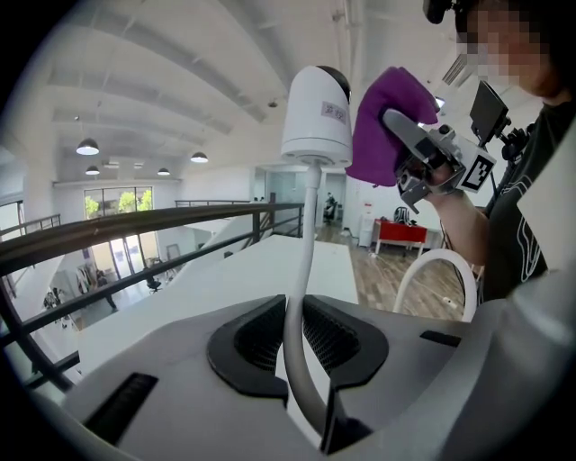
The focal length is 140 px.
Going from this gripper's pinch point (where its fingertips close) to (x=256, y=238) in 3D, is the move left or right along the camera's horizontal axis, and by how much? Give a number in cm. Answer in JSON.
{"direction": "left", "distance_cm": 32.6}

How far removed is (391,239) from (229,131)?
6562mm

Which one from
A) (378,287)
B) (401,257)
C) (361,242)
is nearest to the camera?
(378,287)

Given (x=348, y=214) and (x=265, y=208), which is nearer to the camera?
(x=265, y=208)

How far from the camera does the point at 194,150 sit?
16.919ft

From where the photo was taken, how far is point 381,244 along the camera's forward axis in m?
3.570

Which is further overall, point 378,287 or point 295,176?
point 295,176

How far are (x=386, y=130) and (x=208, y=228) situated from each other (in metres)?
6.583

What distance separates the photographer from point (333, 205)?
6324 millimetres

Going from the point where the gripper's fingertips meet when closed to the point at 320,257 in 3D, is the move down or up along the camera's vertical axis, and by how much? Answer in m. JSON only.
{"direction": "down", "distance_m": 0.116}

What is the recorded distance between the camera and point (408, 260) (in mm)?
2596

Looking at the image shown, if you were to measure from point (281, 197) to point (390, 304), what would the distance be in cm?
591.2

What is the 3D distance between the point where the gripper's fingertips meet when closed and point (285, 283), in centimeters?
44.0

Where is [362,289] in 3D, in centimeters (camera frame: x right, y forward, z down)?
(104.2, 183.7, 91.4)

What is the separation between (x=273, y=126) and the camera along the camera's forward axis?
4.124 meters

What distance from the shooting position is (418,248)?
10.502ft

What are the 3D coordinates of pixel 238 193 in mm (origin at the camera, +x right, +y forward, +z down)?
(-2195, 5206, -1461)

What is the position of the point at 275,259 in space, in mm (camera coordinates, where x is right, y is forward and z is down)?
(-93, 718, 165)

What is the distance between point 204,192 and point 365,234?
685.9 centimetres

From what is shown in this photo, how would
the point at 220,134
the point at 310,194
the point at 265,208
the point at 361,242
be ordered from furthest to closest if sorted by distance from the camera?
the point at 220,134 → the point at 361,242 → the point at 265,208 → the point at 310,194

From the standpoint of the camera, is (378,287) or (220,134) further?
(220,134)

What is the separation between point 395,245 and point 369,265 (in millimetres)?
1850

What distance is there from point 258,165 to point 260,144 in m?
0.769

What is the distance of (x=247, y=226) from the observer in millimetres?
3362

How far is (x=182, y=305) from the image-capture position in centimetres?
31.7

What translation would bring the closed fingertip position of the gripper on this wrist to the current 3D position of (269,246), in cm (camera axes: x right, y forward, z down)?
(-16.6, 78.6, 6.1)

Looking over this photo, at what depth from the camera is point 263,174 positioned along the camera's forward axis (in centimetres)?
621.0
